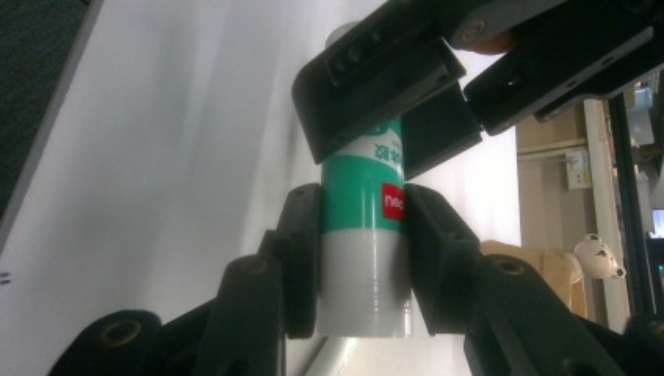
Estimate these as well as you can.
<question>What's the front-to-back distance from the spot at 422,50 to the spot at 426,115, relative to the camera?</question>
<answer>2.1 inches.</answer>
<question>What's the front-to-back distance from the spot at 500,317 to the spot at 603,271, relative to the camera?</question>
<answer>7.2 inches.</answer>
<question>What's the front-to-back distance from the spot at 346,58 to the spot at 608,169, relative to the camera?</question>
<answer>47.5 inches.</answer>
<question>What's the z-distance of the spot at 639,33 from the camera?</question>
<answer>3.5 inches.</answer>
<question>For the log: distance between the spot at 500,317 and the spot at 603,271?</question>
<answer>9.8 inches.</answer>
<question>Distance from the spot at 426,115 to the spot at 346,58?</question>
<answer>2.0 inches.</answer>
